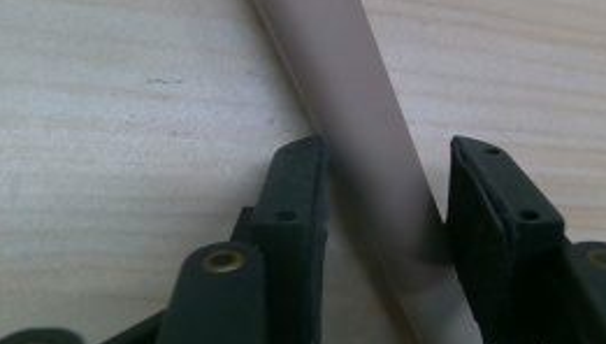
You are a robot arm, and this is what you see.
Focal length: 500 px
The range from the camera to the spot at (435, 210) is 9.2cm.
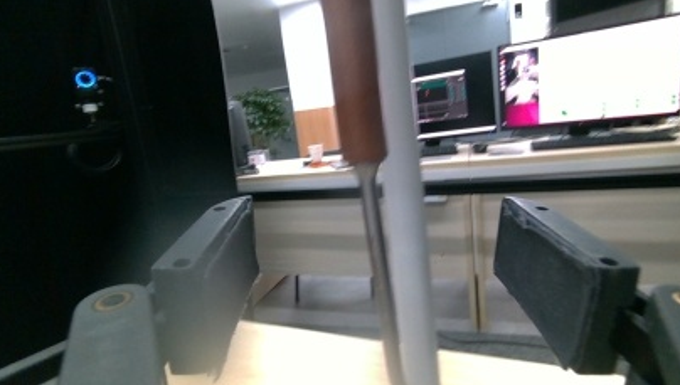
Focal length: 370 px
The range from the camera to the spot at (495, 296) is 161.4cm.
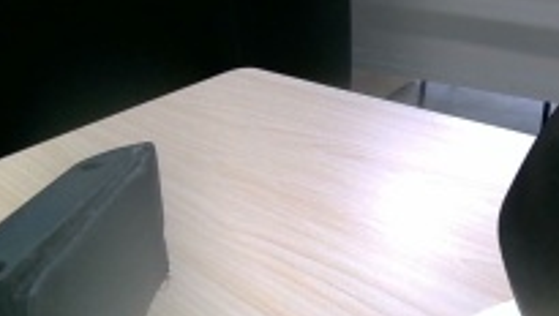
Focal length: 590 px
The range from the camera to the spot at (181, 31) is 158.0cm.
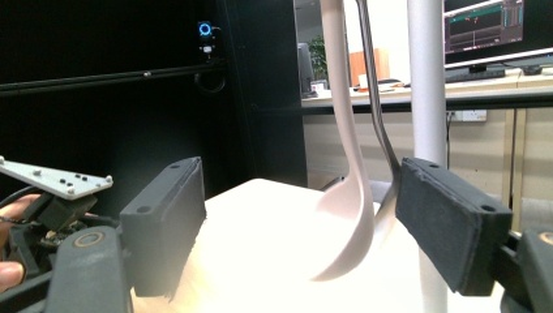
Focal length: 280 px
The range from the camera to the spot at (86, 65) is 110.8cm.
